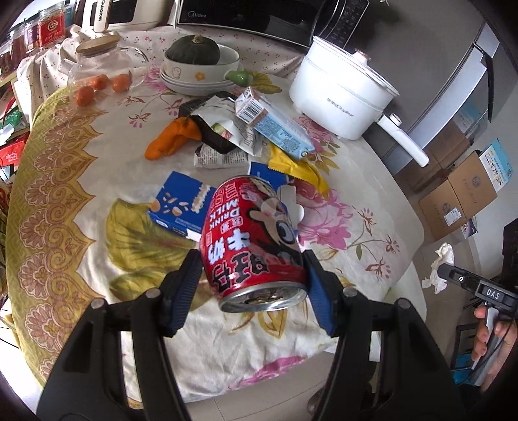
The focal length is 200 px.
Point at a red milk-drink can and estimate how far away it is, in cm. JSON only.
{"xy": [251, 252], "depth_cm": 9.3}
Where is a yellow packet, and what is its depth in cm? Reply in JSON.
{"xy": [281, 163], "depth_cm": 25.3}
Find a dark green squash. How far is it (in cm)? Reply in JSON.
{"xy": [191, 49], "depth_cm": 25.5}
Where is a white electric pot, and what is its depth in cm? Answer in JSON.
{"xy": [335, 88], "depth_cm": 31.0}
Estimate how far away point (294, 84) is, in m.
0.39
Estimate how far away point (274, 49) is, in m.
0.42
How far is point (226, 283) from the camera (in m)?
0.09
